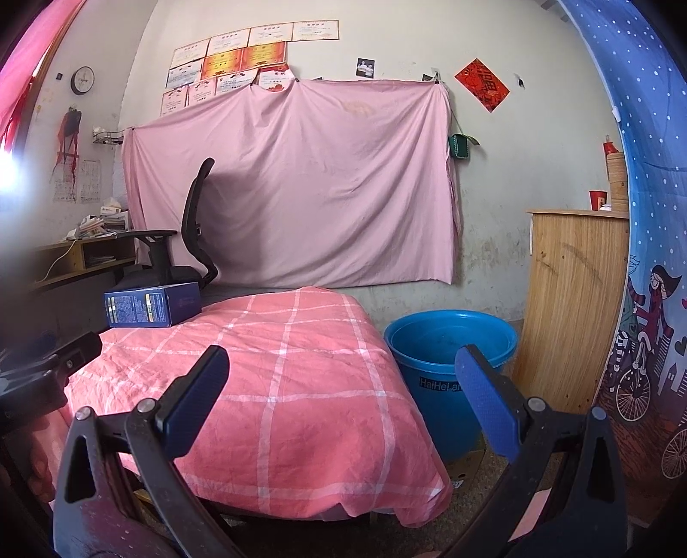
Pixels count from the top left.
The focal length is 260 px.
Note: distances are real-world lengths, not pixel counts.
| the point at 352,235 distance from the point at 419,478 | 119 centimetres |
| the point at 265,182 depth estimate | 127 centimetres |
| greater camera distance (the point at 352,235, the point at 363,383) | The point at 352,235 |
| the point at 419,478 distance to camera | 18 centimetres |
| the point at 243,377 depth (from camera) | 27 centimetres |
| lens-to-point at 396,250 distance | 135 centimetres |
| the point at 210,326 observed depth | 42 centimetres |
